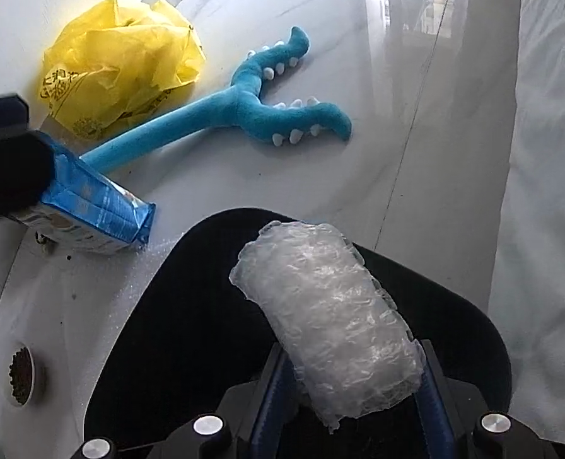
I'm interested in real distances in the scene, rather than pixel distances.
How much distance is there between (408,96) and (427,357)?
1.952 ft

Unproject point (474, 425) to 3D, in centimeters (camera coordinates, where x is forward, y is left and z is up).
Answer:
(7.0, -4.1, -4.4)

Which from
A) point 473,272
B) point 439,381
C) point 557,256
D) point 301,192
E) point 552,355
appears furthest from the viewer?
point 301,192

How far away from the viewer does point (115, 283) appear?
1.939 ft

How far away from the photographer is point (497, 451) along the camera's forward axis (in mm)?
60

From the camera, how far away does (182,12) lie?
0.907 metres

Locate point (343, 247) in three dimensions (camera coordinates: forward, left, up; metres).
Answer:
(0.125, -0.020, -0.006)

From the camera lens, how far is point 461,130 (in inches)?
21.85

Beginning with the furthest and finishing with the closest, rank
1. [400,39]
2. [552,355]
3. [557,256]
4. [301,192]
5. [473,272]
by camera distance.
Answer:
[400,39]
[301,192]
[473,272]
[557,256]
[552,355]

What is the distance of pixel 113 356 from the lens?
0.228 meters

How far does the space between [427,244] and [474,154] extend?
0.172 metres

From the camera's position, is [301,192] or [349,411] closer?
[349,411]

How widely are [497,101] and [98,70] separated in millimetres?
720

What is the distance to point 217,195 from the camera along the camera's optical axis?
23.97 inches

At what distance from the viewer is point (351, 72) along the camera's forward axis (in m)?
0.659

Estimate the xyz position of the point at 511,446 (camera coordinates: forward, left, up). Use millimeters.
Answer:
(59, -45, -44)

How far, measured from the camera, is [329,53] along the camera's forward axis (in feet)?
2.276

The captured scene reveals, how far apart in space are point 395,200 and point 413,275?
35.1 cm

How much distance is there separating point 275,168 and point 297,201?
0.074 m

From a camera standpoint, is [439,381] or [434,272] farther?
[434,272]

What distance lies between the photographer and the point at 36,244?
2.262 ft

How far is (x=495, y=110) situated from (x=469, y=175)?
0.497ft

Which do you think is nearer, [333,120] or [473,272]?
[473,272]
